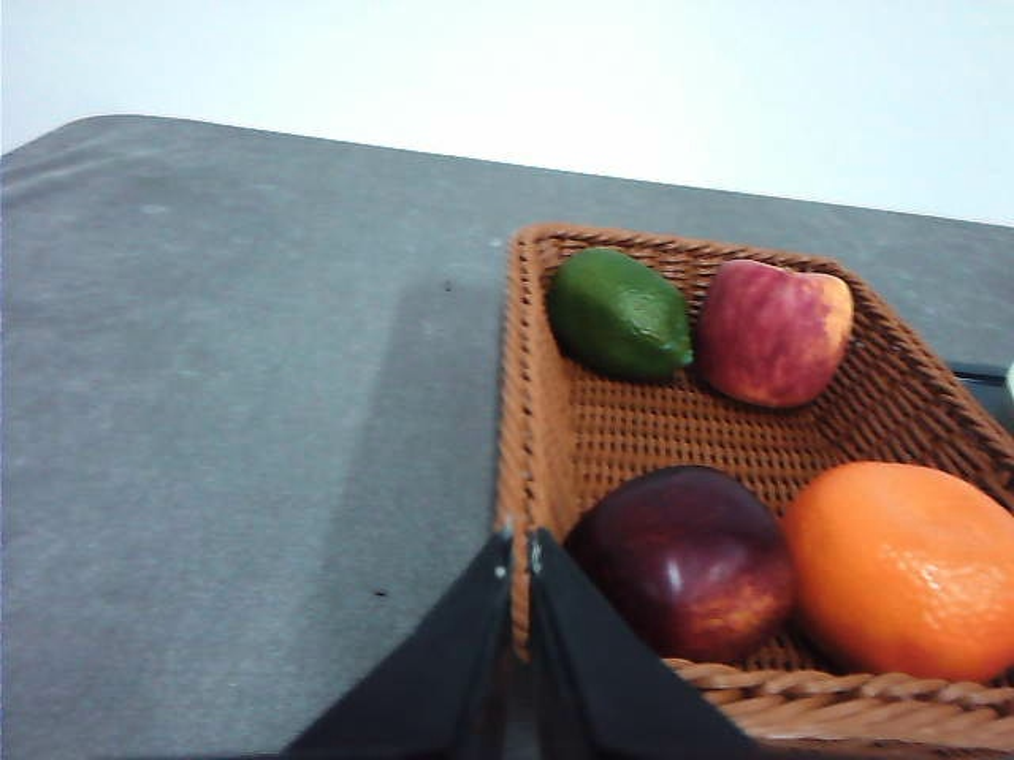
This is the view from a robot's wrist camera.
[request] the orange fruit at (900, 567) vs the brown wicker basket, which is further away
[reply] the brown wicker basket
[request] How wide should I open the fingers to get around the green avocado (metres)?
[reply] approximately 0.078 metres
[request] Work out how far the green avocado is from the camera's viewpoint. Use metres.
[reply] approximately 0.349 metres
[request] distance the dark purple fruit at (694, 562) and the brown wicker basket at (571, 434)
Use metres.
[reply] approximately 0.136 metres
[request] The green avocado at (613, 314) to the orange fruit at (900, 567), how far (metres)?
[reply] approximately 0.177 metres
